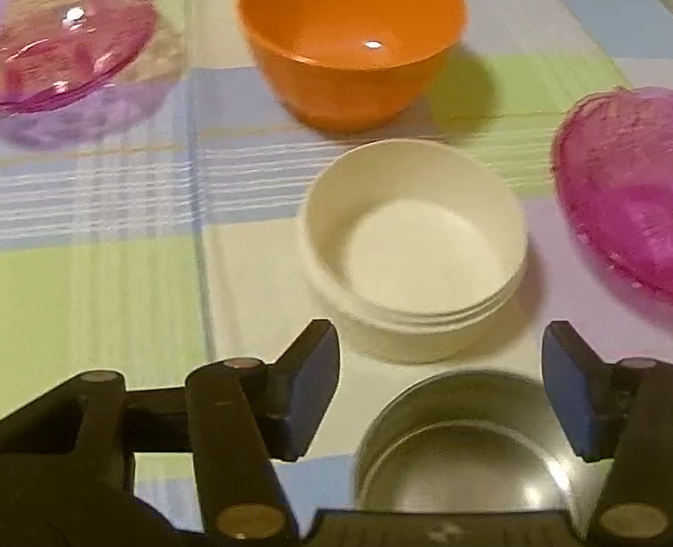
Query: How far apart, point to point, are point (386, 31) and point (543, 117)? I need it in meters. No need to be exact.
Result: Approximately 0.13 m
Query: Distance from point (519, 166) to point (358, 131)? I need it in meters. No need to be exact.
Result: Approximately 0.11 m
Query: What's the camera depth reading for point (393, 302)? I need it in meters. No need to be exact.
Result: Approximately 0.36 m
